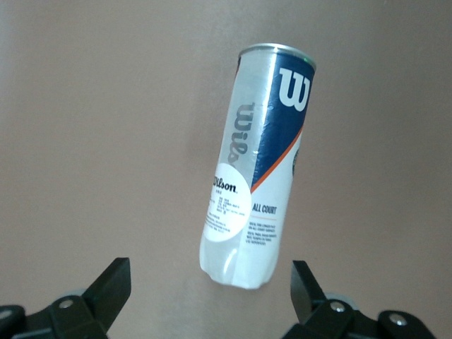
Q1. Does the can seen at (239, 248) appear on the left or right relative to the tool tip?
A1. right

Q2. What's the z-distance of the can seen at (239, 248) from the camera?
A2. 233 mm

